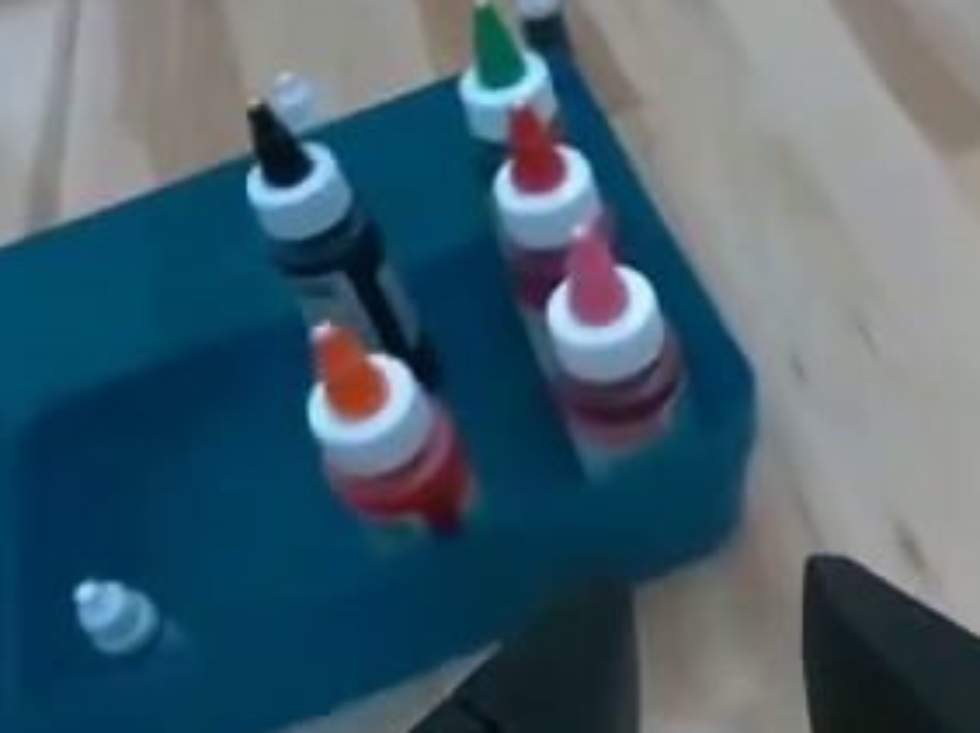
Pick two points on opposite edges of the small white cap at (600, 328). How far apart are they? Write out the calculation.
Physical size ≈ 2.8 cm
Edges: (550, 344), (660, 310)
Size in the image = √((660 − 550)² + (344 − 310)²) = 115 px
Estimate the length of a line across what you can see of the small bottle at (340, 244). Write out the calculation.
Physical size ≈ 3.0 cm
Edges: (286, 275), (374, 226)
Size in the image = √((374 − 286)² + (275 − 226)²) = 101 px
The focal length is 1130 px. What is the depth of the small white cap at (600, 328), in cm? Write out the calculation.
Distance = focal length × physical size ÷ size in the image = 1130 × 2.8 ÷ 115 = 27.5 cm
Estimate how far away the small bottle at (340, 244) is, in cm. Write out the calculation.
Distance = focal length × physical size ÷ size in the image = 1130 × 3.0 ÷ 101 = 33.6 cm
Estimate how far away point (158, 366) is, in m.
0.428
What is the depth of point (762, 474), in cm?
35.4
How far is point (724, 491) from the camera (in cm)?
30.9
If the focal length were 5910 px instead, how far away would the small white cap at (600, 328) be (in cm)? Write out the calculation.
Distance = focal length × physical size ÷ size in the image = 5910 × 2.8 ÷ 115 = 143.9 cm
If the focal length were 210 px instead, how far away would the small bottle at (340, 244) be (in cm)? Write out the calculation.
Distance = focal length × physical size ÷ size in the image = 210 × 3.0 ÷ 101 = 6.2 cm
